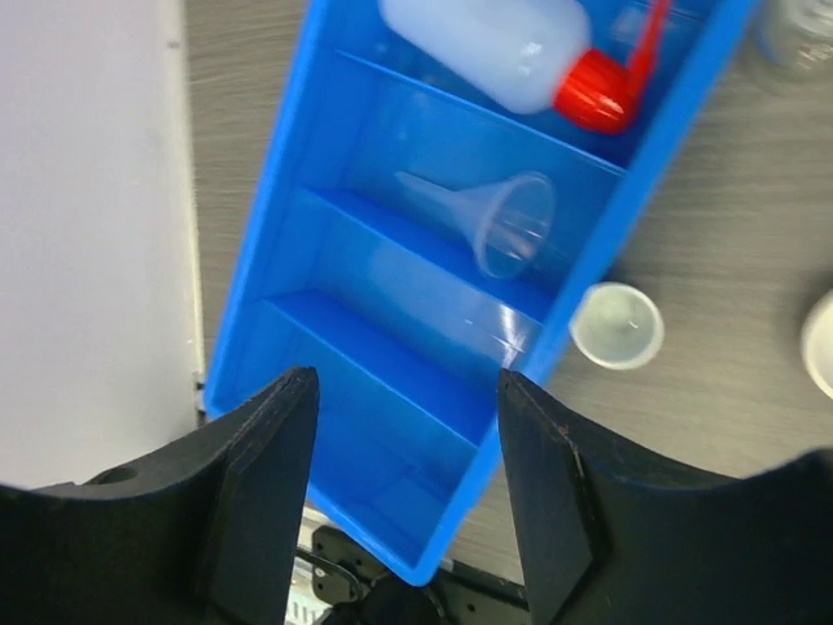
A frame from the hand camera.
Operator: Suppose the image is mirrored so that its left and right trade places. Is the red nozzle then on the right or left side?
Robot: left
Operator: In top-left-origin pixel coordinates, is the y of the translucent funnel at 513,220 minus the y of the white squeeze bottle at 522,51 positive or negative?
Robot: positive
Operator: If the gripper moves left in the camera's view, relative to the translucent funnel is it heading toward it or away from it?
Robot: away from it
Operator: Trimming the image upward from its lower edge, which of the red nozzle or the translucent funnel is the last to be trimmed off?
Robot: the red nozzle
